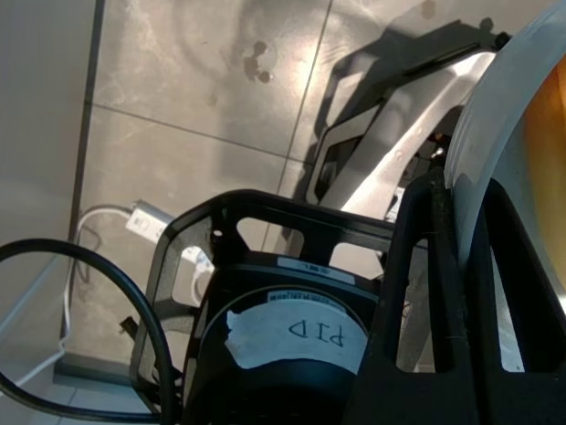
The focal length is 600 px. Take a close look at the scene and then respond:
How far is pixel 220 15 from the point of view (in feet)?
3.599

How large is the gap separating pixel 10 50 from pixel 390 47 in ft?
1.992

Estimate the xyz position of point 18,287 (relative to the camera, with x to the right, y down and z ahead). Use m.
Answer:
(-0.410, 0.120, 1.045)

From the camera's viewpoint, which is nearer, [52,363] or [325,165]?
[325,165]

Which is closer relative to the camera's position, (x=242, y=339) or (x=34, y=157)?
(x=242, y=339)

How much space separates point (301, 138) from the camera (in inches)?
46.88

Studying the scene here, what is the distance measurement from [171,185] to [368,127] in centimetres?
49.0

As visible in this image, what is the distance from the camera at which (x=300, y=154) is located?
120.6 cm

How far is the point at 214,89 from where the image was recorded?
3.817 ft

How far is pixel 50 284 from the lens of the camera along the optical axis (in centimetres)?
120.0

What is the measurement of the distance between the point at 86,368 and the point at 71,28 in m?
0.884

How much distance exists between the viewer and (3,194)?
882 mm

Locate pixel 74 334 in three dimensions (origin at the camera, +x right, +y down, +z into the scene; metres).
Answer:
(-0.468, 0.284, 1.491)

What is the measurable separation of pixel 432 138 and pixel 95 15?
633 millimetres

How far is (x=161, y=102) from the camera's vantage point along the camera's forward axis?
3.896 feet

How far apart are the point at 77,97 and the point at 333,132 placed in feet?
1.385

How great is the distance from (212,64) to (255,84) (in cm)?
8.3

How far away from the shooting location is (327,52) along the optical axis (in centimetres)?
110.6

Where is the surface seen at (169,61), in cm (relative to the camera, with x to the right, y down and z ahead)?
(-19.8, -27.4, 114.8)

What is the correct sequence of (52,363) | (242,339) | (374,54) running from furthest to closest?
1. (52,363)
2. (374,54)
3. (242,339)

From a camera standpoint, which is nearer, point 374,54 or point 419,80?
point 419,80

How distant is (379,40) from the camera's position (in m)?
1.083

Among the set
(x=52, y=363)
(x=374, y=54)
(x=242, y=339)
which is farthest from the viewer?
(x=52, y=363)
